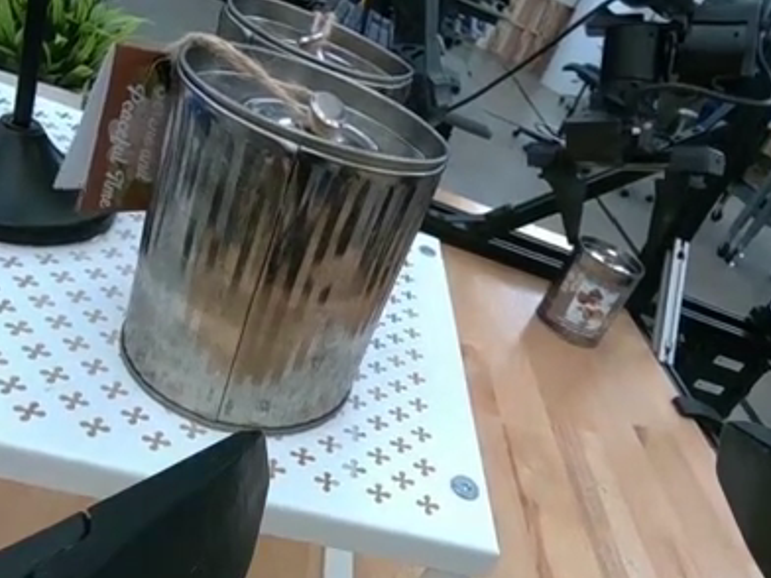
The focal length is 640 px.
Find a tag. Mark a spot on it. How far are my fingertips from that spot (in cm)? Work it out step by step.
Where the fingertips would meet: pixel (489, 449), depth ≈ 11.0 cm
Tag: pixel (117, 146), depth ≈ 17.5 cm
Ahead = object depth − fingertip depth = 17.5 − 11.0 = 6.5 cm
Right of the fingertips ≈ -9.7 cm
Down from the fingertips ≈ -7.2 cm
Total distance = √(ahead² + right² + down²) = √(6.5² + (-9.7)² + (-7.2)²) = 13.7 cm
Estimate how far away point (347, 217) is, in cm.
15.5
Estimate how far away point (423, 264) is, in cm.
33.5
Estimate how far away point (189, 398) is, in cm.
18.2
